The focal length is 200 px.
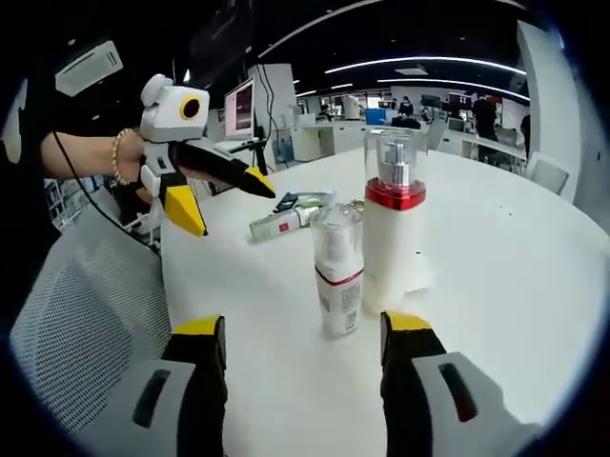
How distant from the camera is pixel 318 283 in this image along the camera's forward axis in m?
0.142

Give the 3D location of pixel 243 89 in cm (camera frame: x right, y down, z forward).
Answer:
(-23.3, -55.0, 63.5)

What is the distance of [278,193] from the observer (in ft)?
1.698

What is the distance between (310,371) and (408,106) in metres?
6.185

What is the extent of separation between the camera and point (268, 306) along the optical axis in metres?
0.216

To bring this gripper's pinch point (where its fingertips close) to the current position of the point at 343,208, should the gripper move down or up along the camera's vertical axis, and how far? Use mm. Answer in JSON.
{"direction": "up", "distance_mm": 68}

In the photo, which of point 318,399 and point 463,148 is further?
point 463,148

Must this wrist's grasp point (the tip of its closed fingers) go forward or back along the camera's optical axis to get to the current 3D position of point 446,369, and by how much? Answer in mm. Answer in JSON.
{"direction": "back", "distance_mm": 83}

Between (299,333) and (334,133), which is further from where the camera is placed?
(334,133)

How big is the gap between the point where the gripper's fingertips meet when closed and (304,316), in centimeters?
8.0

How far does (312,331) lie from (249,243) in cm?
19.9

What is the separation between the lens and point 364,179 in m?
0.526

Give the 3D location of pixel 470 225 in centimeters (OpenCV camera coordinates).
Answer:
(30.8, -0.7, 27.5)

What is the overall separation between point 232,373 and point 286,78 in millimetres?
5447

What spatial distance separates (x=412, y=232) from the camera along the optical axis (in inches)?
5.06

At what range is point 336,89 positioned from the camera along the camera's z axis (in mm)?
4805

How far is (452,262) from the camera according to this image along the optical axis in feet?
0.714

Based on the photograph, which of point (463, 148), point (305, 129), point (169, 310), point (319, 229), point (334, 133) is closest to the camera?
point (319, 229)

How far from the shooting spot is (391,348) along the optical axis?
0.070 metres

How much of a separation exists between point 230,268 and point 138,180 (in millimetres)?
180

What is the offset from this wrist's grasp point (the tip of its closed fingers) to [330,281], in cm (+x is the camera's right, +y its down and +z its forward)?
(0.7, -2.2, -0.2)

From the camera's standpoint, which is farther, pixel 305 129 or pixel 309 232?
pixel 305 129

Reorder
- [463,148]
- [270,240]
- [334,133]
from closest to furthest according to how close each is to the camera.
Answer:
[270,240] < [463,148] < [334,133]

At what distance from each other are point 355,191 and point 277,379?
41.4 centimetres

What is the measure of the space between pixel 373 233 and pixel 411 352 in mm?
94

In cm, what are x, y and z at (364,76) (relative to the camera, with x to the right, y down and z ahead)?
(180.0, -441.7, 440.2)

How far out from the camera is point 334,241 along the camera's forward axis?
0.379ft
